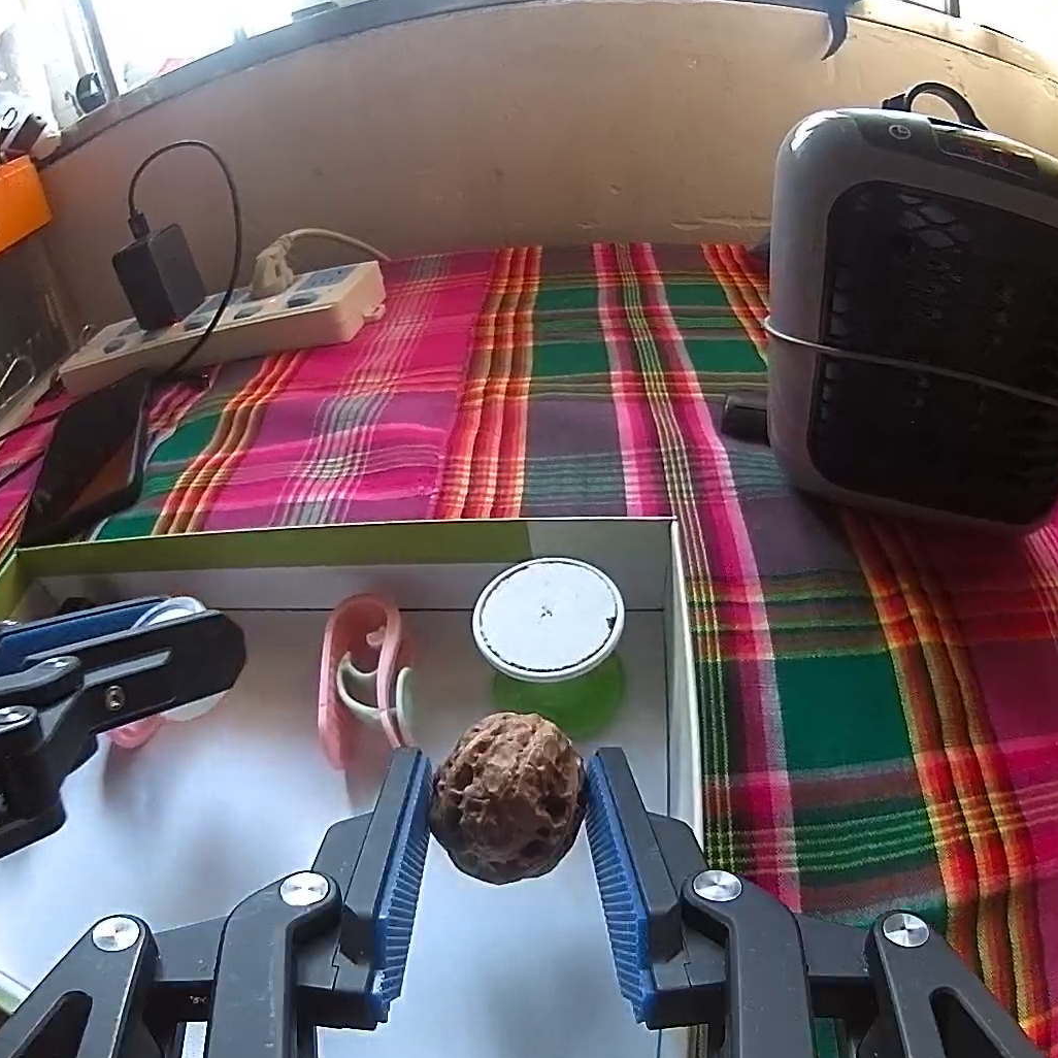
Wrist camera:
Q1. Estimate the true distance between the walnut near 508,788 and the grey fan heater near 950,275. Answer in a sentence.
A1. In the real scene, the walnut near 508,788 and the grey fan heater near 950,275 are separated by 6.6 inches, point to point.

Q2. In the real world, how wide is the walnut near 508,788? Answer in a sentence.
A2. The span of the walnut near 508,788 from edge to edge is 1.0 inches.

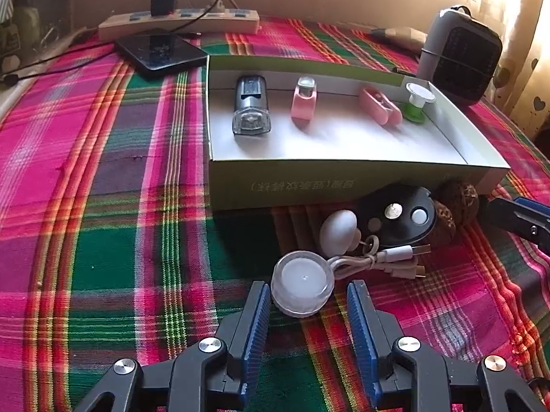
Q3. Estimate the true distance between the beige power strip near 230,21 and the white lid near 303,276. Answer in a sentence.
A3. In the real scene, the beige power strip near 230,21 and the white lid near 303,276 are separated by 15.7 inches, point to point.

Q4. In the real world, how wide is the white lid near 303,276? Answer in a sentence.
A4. The span of the white lid near 303,276 from edge to edge is 1.0 inches.

